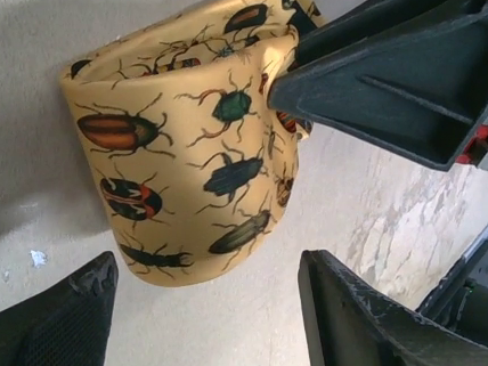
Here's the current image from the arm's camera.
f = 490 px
[request] Is the fabric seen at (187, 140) inside 2 cm of the manipulator's finger tips?
[reply] No.
